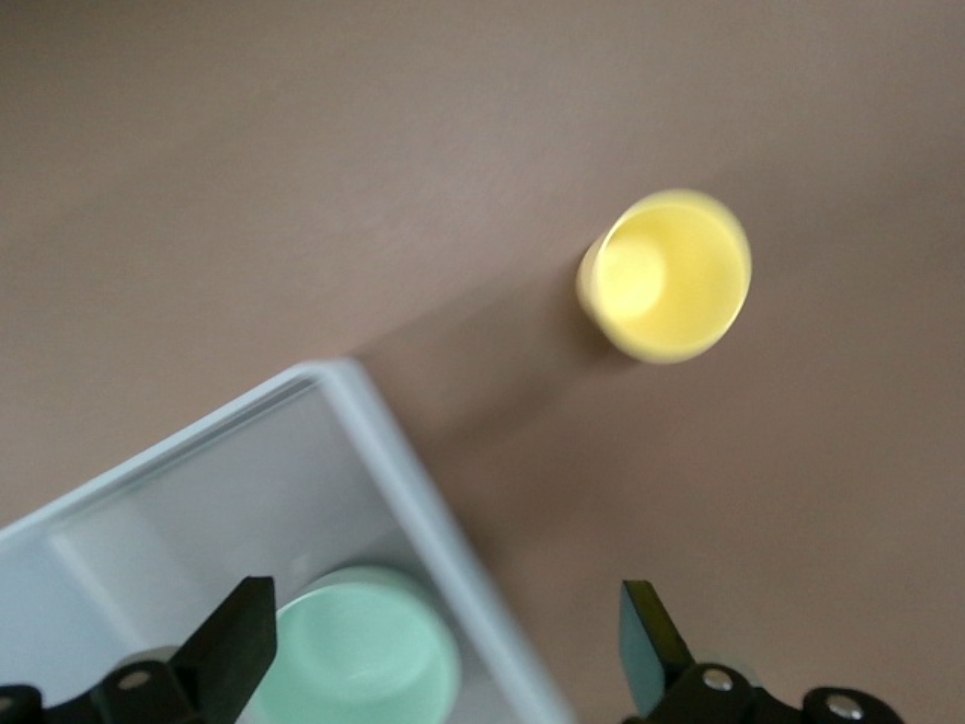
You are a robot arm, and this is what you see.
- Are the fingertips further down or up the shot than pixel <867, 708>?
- Up.
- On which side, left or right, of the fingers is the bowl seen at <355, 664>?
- Left.
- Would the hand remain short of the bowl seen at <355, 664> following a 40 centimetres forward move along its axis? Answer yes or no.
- No.
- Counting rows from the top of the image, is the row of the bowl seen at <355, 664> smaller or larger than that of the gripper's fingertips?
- Larger.
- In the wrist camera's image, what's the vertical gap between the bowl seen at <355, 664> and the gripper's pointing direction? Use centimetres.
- Down by 15.3 centimetres.
